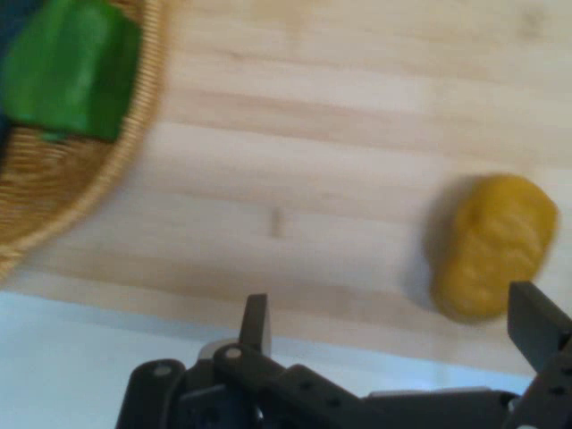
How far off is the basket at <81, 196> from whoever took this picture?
34.3 cm.
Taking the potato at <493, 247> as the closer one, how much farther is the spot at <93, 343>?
9.8 cm.
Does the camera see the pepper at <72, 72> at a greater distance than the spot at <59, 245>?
Nope.
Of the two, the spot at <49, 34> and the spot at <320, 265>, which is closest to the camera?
The spot at <49, 34>.
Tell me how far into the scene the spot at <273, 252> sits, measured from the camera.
36.7 cm.
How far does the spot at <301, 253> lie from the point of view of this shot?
36.4 cm.
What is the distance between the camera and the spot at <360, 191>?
35.3 cm.
